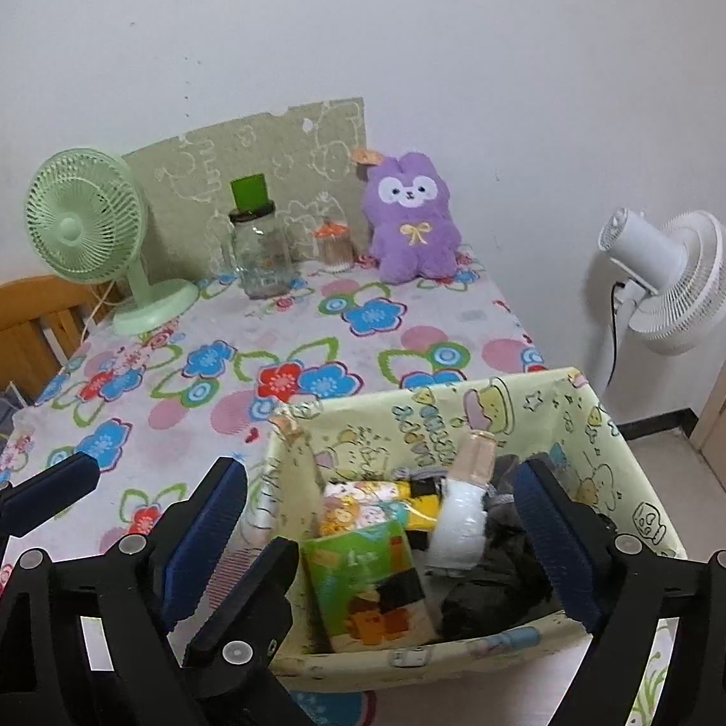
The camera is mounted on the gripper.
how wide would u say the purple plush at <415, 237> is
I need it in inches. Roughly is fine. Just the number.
5
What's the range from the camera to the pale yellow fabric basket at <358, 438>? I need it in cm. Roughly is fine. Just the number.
24
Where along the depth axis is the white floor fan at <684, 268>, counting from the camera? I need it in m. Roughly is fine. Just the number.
0.51
